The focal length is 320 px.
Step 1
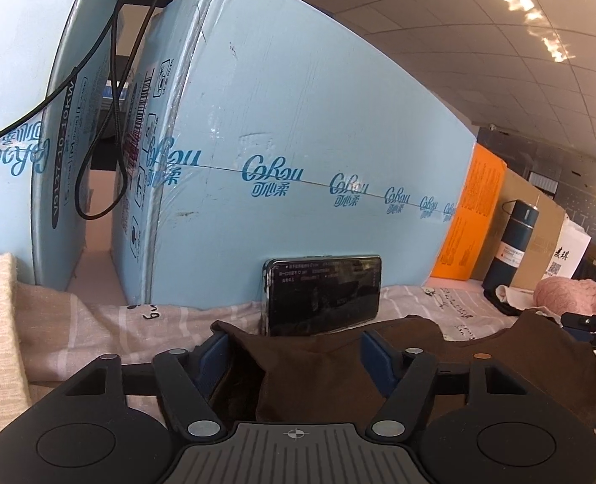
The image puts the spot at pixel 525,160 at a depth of 498 centimetres.
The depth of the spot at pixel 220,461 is 5 centimetres.
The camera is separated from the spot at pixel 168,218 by 19 centimetres.
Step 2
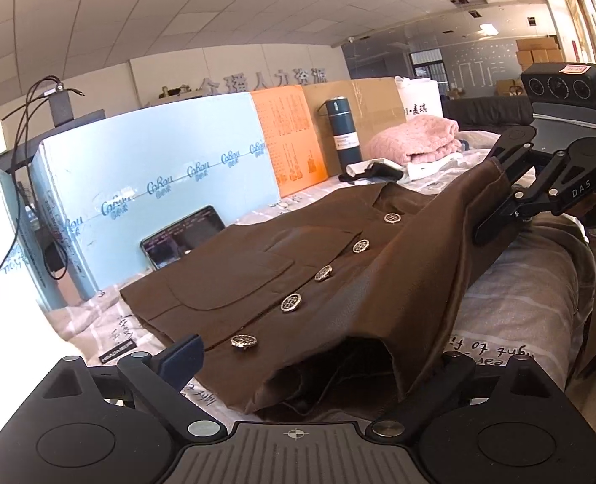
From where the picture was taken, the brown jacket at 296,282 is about 31 centimetres away.
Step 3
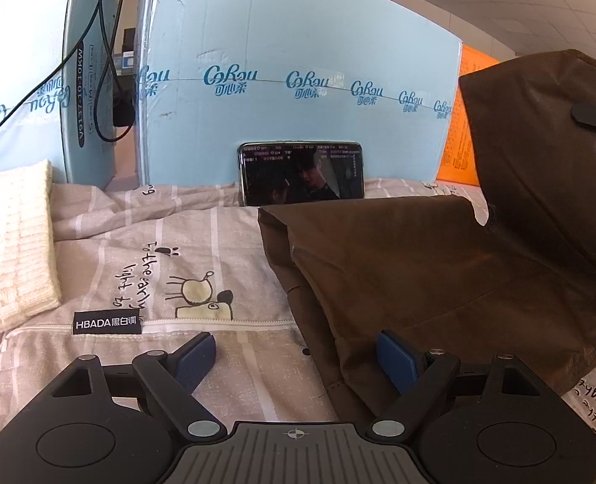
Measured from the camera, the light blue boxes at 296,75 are 30 centimetres away.
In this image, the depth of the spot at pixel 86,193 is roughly 25 centimetres.
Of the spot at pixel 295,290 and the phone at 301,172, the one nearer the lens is the spot at pixel 295,290.
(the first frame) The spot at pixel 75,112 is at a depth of 18 centimetres.
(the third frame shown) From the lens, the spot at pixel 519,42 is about 358 centimetres away.
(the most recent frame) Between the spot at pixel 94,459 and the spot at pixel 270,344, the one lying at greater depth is the spot at pixel 270,344.
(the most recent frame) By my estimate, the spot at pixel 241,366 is 15 centimetres from the camera.
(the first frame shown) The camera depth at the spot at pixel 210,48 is 16 centimetres.
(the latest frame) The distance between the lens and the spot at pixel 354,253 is 20 centimetres.
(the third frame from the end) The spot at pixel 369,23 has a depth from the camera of 302 centimetres.
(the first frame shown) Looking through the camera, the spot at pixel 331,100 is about 23 centimetres away.
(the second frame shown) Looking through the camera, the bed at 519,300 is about 19 centimetres away.
